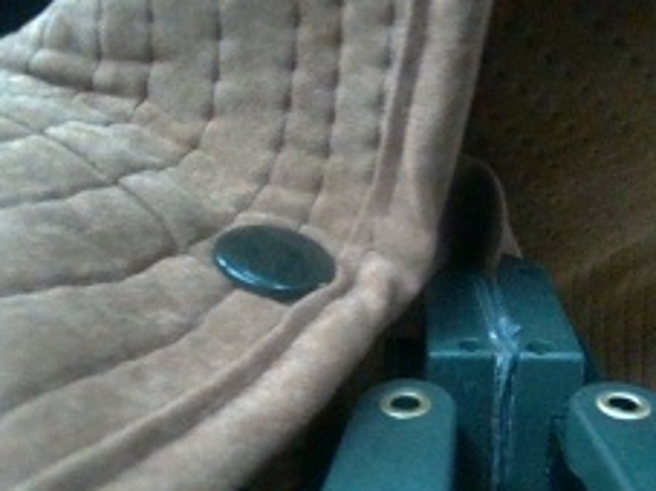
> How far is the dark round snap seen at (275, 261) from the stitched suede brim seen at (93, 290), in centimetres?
2.2
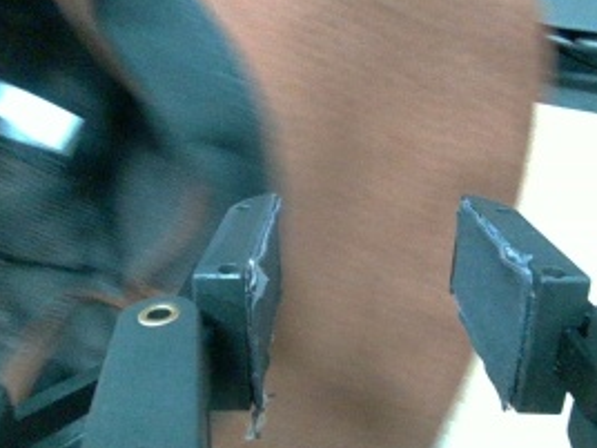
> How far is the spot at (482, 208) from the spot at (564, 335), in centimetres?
3.0
